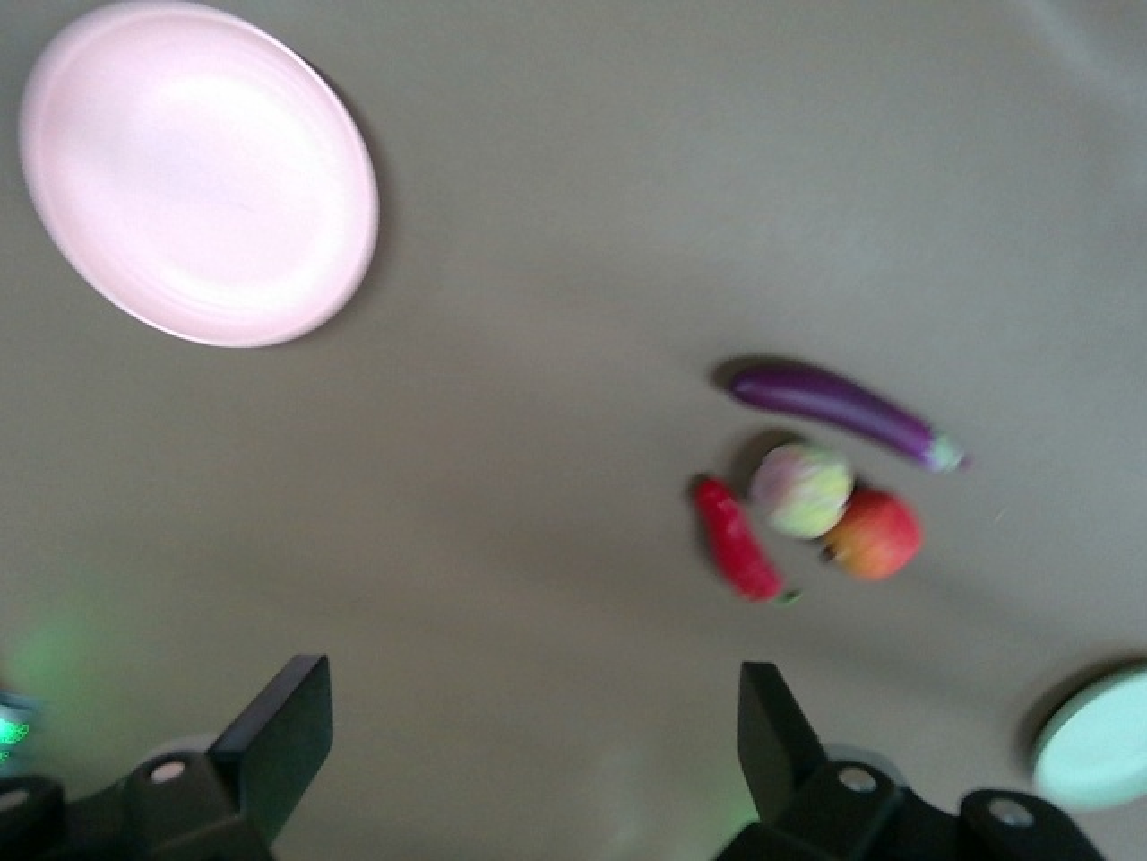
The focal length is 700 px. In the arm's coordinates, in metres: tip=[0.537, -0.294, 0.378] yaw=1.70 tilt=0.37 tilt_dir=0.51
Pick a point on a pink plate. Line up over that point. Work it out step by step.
Pink plate: pixel (198, 165)
Where the gripper would land: (487, 310)
Error right in the picture ≈ -0.173 m
Error up in the picture ≈ 0.104 m
Picture right, in the arm's axes = (cos(yaw), sin(yaw)) = (cos(1.70), sin(1.70)) = (-0.129, 0.992)
Picture up, in the arm's axes = (-sin(yaw), cos(yaw)) = (-0.992, -0.129)
Move = error right × picture right + error up × picture up = -0.173 × (-0.129, 0.992) + 0.104 × (-0.992, -0.129) = (-0.081, -0.185) m
Target = tip + move = (0.537, -0.294) + (-0.081, -0.185) = (0.456, -0.479) m
Length of the move = √((-0.081)² + (-0.185)²) = 0.202 m
Lined up before the move (within 0.02 m)? 0.202 ≥ 0.02, so no
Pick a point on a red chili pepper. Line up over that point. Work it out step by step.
Red chili pepper: pixel (739, 555)
Where the gripper would land: (487, 310)
Error right in the picture ≈ 0.194 m
Error up in the picture ≈ -0.213 m
Picture right, in the arm's axes = (cos(yaw), sin(yaw)) = (cos(1.70), sin(1.70)) = (-0.129, 0.992)
Picture up, in the arm's axes = (-sin(yaw), cos(yaw)) = (-0.992, -0.129)
Move = error right × picture right + error up × picture up = 0.194 × (-0.129, 0.992) + (-0.213) × (-0.992, -0.129) = (0.186, 0.220) m
Target = tip + move = (0.537, -0.294) + (0.186, 0.220) = (0.723, -0.074) m
Length of the move = √(0.186² + 0.220²) = 0.288 m
Lined up before the move (within 0.02 m)? 0.288 ≥ 0.02, so no
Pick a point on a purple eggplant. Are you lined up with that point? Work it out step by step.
Purple eggplant: pixel (802, 390)
Where the gripper would land: (487, 310)
Error right in the picture ≈ 0.233 m
Error up in the picture ≈ -0.068 m
Picture right, in the arm's axes = (cos(yaw), sin(yaw)) = (cos(1.70), sin(1.70)) = (-0.129, 0.992)
Picture up, in the arm's axes = (-sin(yaw), cos(yaw)) = (-0.992, -0.129)
Move = error right × picture right + error up × picture up = 0.233 × (-0.129, 0.992) + (-0.068) × (-0.992, -0.129) = (0.037, 0.240) m
Target = tip + move = (0.537, -0.294) + (0.037, 0.240) = (0.574, -0.054) m
Length of the move = √(0.037² + 0.240²) = 0.243 m
Lined up (within 0.02 m)? 0.243 ≥ 0.02, so no
